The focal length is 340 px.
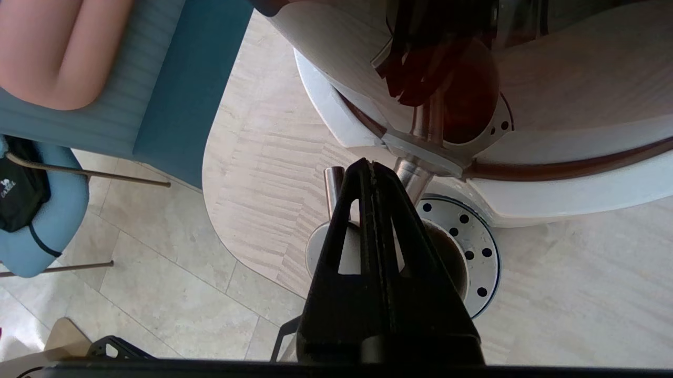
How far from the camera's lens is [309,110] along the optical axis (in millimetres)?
426

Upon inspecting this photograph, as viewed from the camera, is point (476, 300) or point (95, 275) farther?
point (95, 275)

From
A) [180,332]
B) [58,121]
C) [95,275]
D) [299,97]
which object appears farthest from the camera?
[95,275]

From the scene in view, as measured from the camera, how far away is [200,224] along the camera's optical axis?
1.43 m

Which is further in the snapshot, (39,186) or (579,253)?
(39,186)

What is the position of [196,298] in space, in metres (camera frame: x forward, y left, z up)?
(1.403, 0.580, -0.452)

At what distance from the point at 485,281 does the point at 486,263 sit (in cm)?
1.5

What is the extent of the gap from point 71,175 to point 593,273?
142.1 centimetres

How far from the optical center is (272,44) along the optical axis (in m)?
0.46

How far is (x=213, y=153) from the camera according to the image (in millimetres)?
484

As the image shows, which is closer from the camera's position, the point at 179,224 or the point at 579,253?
the point at 579,253

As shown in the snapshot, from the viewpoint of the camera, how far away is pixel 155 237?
153.1cm

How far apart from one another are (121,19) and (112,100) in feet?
0.71

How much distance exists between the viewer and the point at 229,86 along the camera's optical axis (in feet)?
1.59

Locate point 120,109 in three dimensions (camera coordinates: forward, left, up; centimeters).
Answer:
(96.1, 61.7, 22.7)

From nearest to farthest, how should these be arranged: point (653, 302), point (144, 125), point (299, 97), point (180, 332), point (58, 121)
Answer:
point (653, 302), point (299, 97), point (58, 121), point (144, 125), point (180, 332)

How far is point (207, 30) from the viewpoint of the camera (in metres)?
0.94

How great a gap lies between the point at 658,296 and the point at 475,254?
14.6 centimetres

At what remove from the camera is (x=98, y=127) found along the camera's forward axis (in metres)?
0.93

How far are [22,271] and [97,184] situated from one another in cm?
61.6

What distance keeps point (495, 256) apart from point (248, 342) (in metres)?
1.22

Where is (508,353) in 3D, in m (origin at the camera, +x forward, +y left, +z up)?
(0.311, -0.159, -0.152)

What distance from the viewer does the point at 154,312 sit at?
1490 millimetres
